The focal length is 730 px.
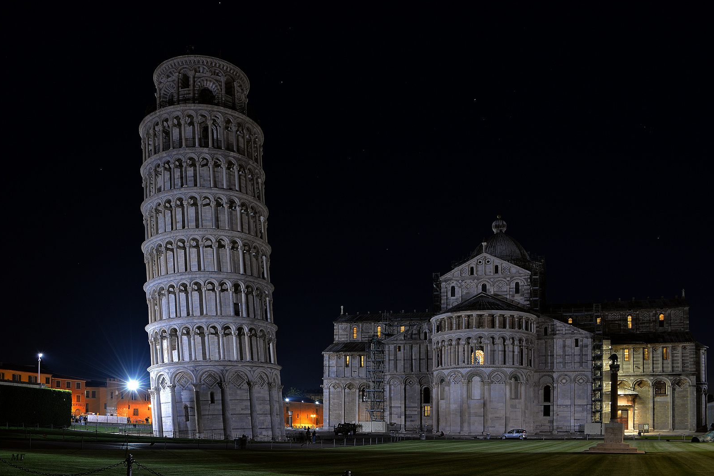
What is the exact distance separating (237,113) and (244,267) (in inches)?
590

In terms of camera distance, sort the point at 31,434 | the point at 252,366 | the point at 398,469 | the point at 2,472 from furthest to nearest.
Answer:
the point at 252,366 → the point at 31,434 → the point at 398,469 → the point at 2,472

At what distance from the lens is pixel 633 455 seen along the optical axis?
43.1m

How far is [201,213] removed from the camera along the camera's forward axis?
67.5 metres

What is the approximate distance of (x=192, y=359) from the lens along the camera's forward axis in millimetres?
64553

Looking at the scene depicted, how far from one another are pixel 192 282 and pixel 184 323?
12.1ft

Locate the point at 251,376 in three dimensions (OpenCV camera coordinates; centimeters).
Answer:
(-939, 1242, 6567)

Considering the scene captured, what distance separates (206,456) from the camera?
37222 millimetres

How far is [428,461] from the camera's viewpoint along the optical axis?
35.1m

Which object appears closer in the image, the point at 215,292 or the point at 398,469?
the point at 398,469

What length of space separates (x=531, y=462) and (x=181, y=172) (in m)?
44.7

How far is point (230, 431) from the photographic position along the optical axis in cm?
6336

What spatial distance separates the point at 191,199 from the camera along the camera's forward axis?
6735cm

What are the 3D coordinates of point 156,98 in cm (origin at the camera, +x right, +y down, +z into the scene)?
(-1991, -1383, 7285)

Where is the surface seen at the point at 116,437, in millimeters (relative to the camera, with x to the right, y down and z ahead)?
(-16513, 13685, 50530)

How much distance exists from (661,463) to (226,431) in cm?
3846

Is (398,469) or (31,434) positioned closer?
(398,469)

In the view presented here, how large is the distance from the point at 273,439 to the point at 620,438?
1219 inches

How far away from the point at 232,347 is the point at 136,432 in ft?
36.0

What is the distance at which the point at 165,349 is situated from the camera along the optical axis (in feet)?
218

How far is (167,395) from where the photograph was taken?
2552 inches

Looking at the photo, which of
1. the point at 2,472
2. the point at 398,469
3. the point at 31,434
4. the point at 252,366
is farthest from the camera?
the point at 252,366

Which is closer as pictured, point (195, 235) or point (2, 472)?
point (2, 472)
